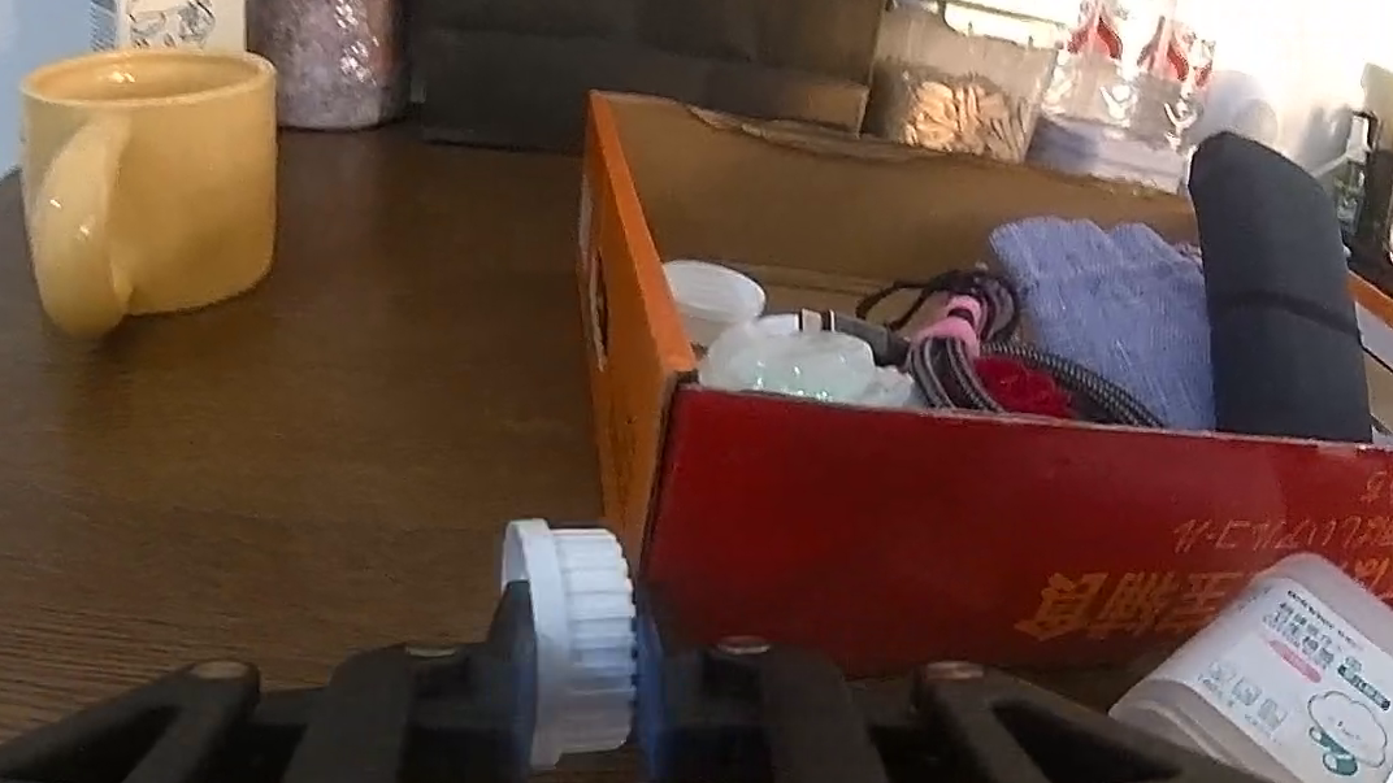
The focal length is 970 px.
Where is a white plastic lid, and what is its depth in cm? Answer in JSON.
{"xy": [577, 574], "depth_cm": 12.3}
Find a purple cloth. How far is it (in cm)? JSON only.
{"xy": [1118, 304], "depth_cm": 27.9}
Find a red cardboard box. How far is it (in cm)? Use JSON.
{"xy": [888, 539], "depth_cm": 17.8}
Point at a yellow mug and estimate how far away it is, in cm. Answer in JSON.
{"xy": [151, 152], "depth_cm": 28.2}
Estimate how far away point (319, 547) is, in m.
0.222
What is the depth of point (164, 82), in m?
0.349
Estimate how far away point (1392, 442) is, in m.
0.288
